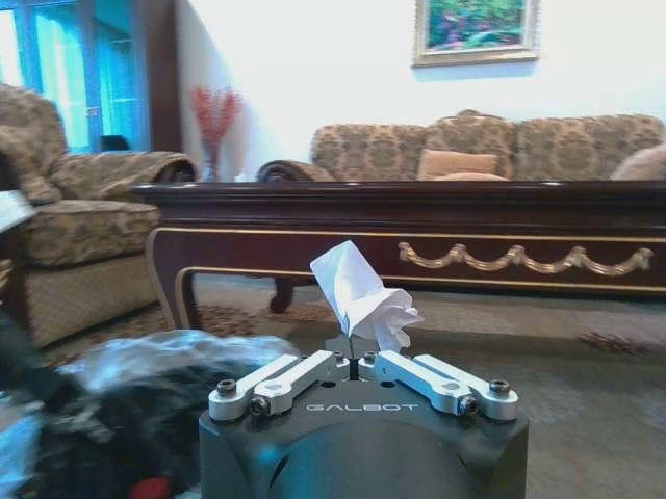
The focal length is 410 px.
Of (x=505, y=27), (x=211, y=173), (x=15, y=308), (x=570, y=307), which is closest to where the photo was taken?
(x=15, y=308)

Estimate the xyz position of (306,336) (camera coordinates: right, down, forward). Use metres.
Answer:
(-0.073, 0.294, 1.419)

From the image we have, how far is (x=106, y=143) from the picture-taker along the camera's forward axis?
10.158ft

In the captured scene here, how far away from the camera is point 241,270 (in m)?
0.94

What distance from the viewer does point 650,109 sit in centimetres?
249.8

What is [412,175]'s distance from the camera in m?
2.57

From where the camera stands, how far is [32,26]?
3069mm

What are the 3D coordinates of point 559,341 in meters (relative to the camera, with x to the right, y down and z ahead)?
(0.780, 0.302, 1.360)

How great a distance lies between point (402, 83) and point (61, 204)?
2.32 m

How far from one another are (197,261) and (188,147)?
2.60 meters

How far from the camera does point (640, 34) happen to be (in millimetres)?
2469

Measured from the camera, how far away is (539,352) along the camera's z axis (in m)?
1.27

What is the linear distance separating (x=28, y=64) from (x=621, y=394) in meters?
4.10

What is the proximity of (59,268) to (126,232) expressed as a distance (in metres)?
0.24

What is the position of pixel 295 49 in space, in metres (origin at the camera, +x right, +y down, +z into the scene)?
(-0.239, -1.493, 2.985)

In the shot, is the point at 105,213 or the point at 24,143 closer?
the point at 105,213

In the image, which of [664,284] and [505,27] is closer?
[664,284]

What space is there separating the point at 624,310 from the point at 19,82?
13.796 feet

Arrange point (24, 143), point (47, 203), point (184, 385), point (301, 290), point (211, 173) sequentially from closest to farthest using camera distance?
point (184, 385), point (47, 203), point (24, 143), point (301, 290), point (211, 173)

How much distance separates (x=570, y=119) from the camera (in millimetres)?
2391

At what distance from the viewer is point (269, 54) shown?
3.04 m

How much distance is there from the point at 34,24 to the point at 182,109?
48.31 inches

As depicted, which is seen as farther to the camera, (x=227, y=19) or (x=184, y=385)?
(x=227, y=19)
